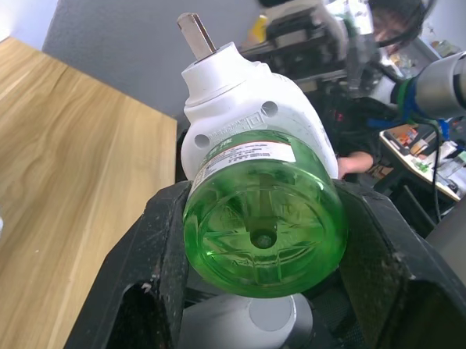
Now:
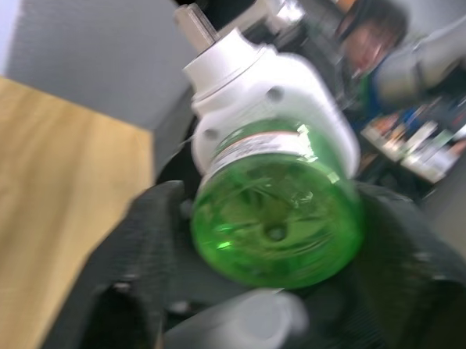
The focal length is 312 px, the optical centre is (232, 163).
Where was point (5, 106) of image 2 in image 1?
[44, 81]
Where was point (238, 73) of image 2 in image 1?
moved
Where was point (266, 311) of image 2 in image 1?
[276, 304]
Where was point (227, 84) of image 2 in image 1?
moved
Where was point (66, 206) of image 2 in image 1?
[94, 181]
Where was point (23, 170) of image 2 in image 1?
[57, 143]
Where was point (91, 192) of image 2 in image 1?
[117, 170]
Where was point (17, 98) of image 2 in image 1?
[56, 75]
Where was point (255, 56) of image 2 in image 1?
moved
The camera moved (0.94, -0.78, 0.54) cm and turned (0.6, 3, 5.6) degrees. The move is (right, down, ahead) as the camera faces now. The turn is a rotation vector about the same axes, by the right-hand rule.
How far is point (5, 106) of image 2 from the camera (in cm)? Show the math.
Match in image 1: (44, 81)
Lens distortion: small
Without the rotation = (44, 81) rotated by (-0.6, -3, -5.6) degrees = (14, 102)
Disparity in x = 14 - 5 = 9 px, too small to triangulate
Depth ~ 44.4 cm
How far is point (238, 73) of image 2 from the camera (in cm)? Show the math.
Match in image 1: it moved, so can't triangulate
Depth ~ 10.5 cm
